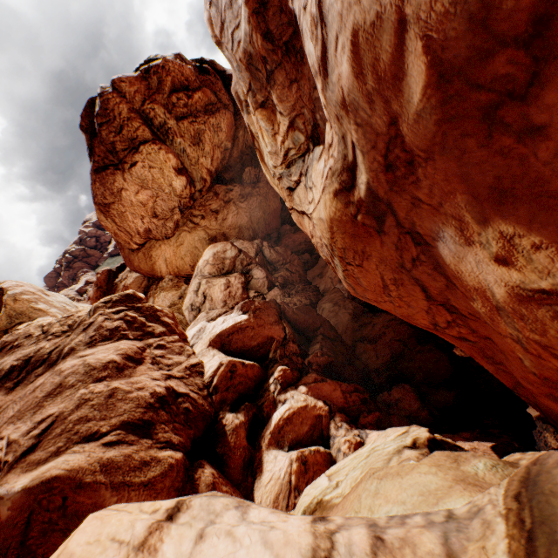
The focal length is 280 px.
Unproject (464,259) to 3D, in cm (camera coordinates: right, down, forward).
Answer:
(425, -45, 640)

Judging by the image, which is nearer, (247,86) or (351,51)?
(351,51)

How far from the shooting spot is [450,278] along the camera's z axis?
7.31m

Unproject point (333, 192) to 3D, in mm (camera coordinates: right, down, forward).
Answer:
(1846, -2939, 9453)

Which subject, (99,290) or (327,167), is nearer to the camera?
(327,167)

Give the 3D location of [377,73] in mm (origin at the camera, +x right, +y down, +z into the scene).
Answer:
(1822, -3780, 5137)

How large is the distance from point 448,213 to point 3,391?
22.8 metres

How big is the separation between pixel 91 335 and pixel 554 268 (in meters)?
21.1

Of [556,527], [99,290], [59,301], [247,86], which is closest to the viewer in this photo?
[556,527]

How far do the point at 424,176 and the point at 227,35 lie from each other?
36.4 ft

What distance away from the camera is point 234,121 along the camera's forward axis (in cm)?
3134

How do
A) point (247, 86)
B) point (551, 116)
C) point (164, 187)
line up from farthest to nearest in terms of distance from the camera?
point (164, 187) → point (247, 86) → point (551, 116)

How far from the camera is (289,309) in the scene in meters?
21.9

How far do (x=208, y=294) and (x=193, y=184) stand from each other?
13.2 m

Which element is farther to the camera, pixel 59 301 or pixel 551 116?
pixel 59 301

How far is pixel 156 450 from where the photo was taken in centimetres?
1202

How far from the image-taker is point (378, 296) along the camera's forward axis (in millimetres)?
10414

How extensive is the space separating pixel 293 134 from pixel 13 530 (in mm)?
18853

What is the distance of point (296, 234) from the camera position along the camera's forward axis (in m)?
42.8

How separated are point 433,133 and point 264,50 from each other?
789cm

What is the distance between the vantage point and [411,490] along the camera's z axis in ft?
14.2

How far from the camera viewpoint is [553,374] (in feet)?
20.0

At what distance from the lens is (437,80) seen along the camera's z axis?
13.6 ft
